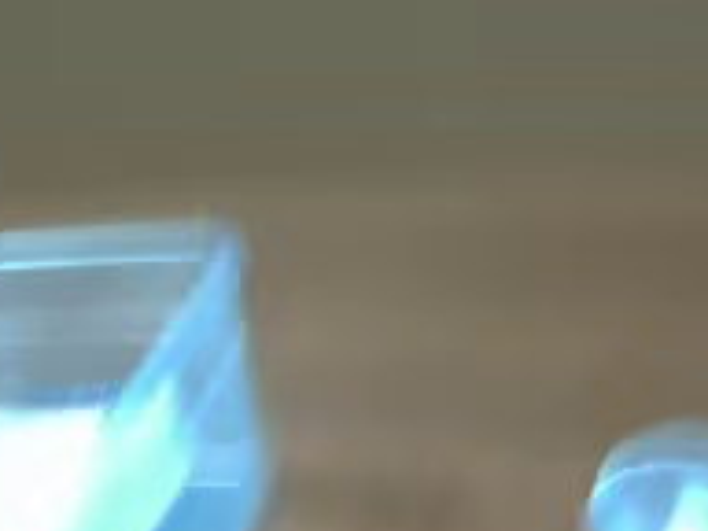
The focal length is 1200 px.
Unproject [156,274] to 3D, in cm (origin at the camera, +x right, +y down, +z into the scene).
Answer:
(-7.2, 0.3, 43.3)

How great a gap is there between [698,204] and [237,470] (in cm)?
27.2

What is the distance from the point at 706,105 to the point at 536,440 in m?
0.232

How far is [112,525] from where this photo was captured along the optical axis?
34.7cm

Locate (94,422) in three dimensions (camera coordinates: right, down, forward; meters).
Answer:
(-0.094, 0.056, 0.430)

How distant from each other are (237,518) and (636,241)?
236 millimetres

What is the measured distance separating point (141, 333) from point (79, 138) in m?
0.322

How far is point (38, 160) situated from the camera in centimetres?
75.9

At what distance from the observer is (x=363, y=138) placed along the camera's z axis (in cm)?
66.9

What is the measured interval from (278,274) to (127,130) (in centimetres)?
18.1

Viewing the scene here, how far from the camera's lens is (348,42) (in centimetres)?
63.8

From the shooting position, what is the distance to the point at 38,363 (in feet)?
1.509

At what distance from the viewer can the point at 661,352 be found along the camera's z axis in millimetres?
474

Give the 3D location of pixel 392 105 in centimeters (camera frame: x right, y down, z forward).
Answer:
(2.0, -8.8, 65.1)

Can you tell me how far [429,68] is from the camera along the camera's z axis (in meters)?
0.631

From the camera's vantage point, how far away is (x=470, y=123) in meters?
0.641

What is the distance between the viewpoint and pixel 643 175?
613 millimetres
